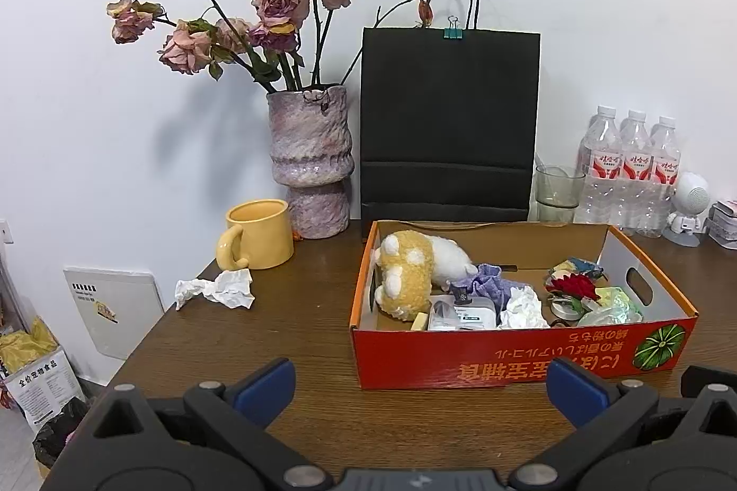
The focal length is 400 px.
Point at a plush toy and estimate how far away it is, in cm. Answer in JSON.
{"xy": [404, 256], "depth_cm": 42.9}
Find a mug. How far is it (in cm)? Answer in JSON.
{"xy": [257, 239], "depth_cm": 51.9}
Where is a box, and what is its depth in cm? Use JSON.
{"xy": [396, 356], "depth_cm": 32.2}
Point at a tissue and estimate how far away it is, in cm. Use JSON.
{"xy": [231, 287], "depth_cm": 46.9}
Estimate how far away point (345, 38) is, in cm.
57.9
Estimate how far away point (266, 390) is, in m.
0.116
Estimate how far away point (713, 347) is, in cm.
38.0
